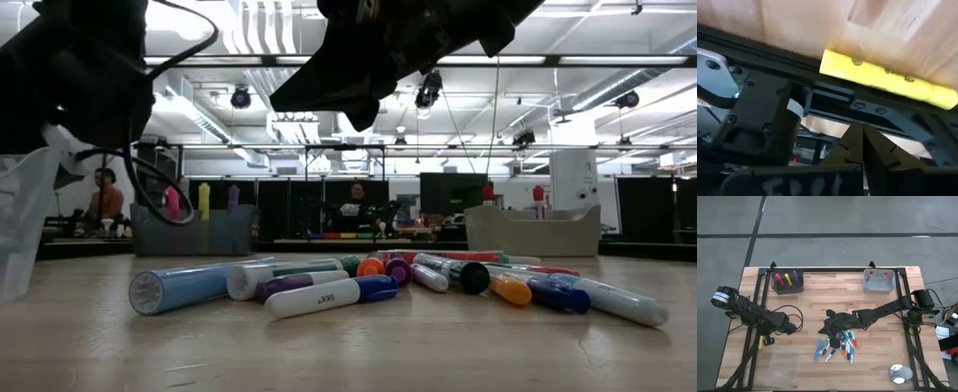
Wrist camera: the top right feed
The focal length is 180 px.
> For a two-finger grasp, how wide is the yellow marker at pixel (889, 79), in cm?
Something like 1.6 cm.
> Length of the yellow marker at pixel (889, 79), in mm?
Around 116 mm long.
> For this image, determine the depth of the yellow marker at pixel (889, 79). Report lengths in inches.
Roughly 5.3 in from the viewpoint.
